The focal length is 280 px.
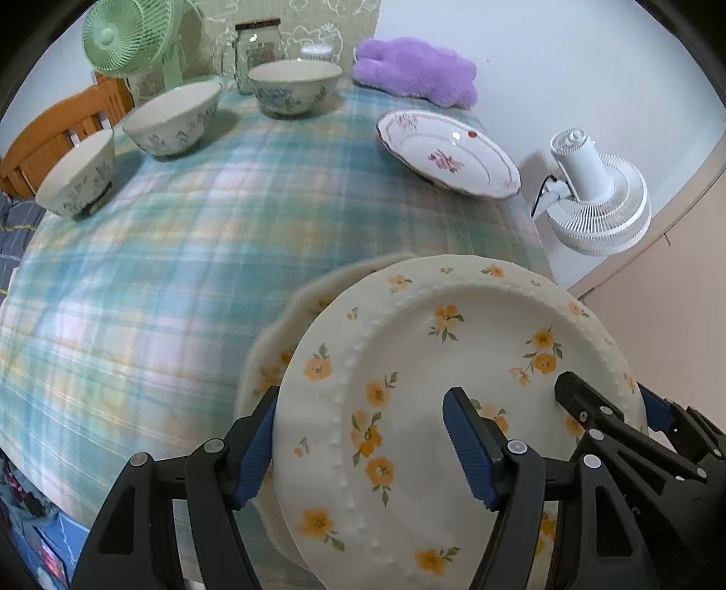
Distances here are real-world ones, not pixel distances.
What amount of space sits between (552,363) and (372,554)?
14.2cm

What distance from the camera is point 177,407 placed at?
0.483 ft

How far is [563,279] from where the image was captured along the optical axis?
1.05m

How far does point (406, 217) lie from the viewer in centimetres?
24.2

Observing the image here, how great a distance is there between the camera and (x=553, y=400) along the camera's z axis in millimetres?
132

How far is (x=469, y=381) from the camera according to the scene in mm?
142

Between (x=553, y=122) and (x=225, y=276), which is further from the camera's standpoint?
(x=553, y=122)

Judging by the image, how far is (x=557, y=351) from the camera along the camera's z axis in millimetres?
141

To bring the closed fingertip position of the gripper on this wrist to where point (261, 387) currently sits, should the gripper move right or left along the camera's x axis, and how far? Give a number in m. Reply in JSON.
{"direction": "left", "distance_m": 0.051}

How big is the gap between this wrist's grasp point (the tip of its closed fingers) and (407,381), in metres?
0.02

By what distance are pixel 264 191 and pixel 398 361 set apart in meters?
0.20

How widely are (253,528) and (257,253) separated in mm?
196

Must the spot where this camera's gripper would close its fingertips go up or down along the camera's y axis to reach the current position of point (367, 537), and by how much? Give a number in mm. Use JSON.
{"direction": "down", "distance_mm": 43}

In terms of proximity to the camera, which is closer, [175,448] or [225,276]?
[175,448]

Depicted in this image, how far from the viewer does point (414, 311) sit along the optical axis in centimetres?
13.4

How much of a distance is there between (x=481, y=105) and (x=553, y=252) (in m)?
0.71

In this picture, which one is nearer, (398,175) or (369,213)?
(369,213)

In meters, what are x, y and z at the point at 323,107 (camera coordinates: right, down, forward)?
(-0.061, -0.302, 0.317)

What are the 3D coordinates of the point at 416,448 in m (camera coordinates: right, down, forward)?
(0.024, 0.062, 0.120)

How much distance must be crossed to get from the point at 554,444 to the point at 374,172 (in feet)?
0.93

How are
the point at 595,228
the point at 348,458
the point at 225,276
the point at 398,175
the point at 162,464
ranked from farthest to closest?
1. the point at 595,228
2. the point at 398,175
3. the point at 225,276
4. the point at 348,458
5. the point at 162,464

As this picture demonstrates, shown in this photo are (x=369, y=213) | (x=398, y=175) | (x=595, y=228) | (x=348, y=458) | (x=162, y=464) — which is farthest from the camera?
(x=595, y=228)

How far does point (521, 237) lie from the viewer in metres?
0.26

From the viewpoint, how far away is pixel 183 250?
0.19 metres

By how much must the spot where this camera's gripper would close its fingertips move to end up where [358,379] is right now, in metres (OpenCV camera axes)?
(-0.003, -0.009, -0.017)

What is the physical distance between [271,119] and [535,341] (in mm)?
388

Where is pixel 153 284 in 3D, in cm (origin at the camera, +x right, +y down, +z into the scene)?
(-17.1, -2.6, 17.7)
